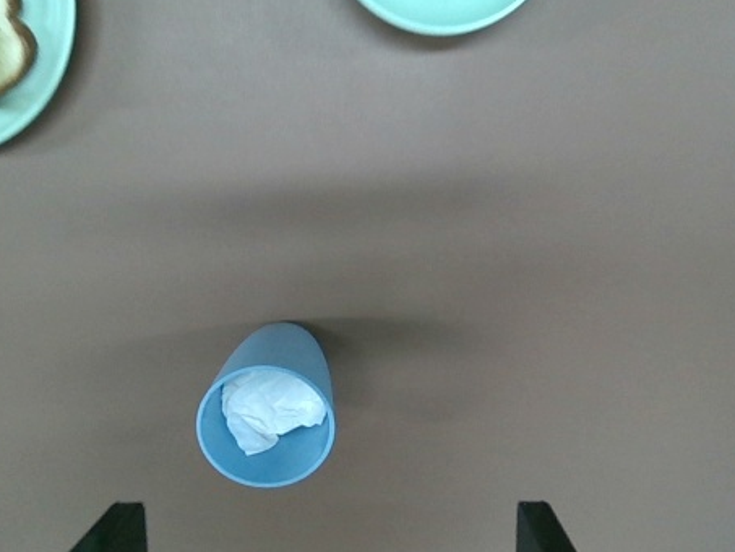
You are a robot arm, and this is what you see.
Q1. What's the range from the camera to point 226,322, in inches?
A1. 17.7 in

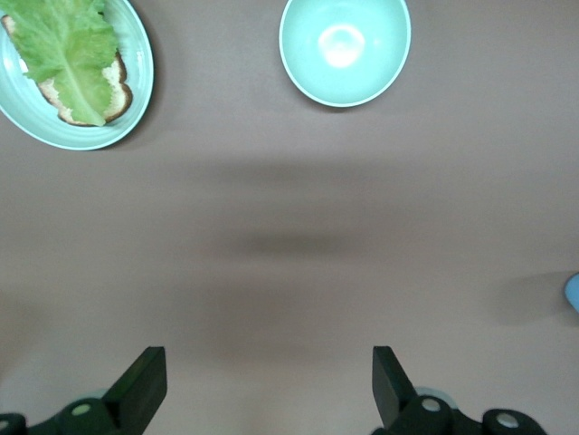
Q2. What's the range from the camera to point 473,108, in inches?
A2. 16.8 in

